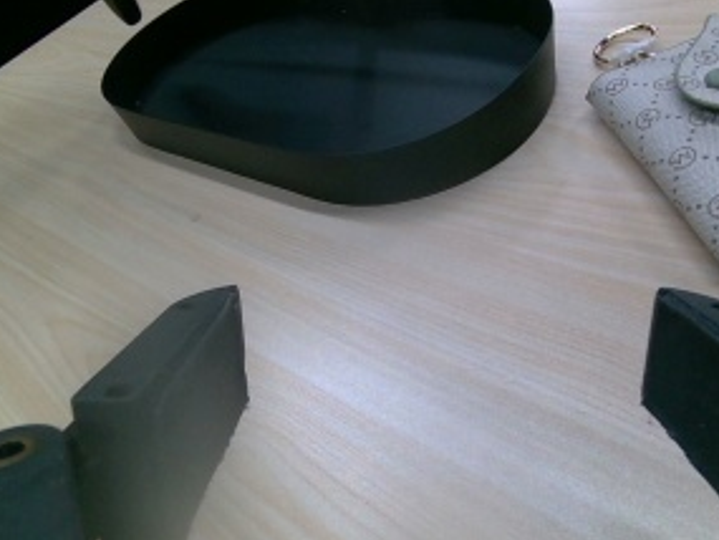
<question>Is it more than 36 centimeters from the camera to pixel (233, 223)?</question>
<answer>No</answer>
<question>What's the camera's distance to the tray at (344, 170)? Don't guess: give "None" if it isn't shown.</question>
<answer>The depth is 23.1 centimeters.</answer>
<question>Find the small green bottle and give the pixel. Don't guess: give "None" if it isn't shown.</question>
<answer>None</answer>
